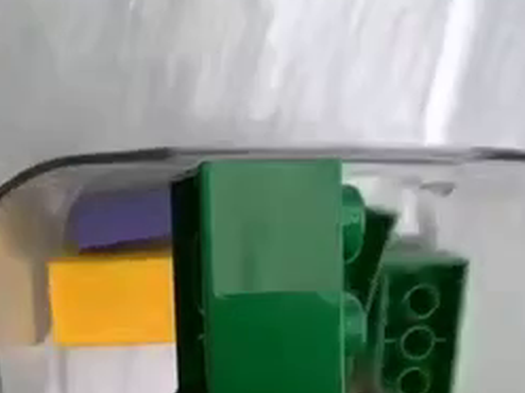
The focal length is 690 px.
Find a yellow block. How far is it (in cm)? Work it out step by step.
Pixel: (109, 287)
Edge pixels: (110, 256), (113, 345)
Size in pixels = sqrt((113 - 110)^2 + (345 - 256)^2) = 89 px
Actual size ≈ 3.0 cm
Distance = focal length * actual size / size in pixels = 690 * 3.0 / 89 = 23.3 cm
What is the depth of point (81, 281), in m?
0.226
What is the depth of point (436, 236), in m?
0.273
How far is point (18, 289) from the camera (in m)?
0.261
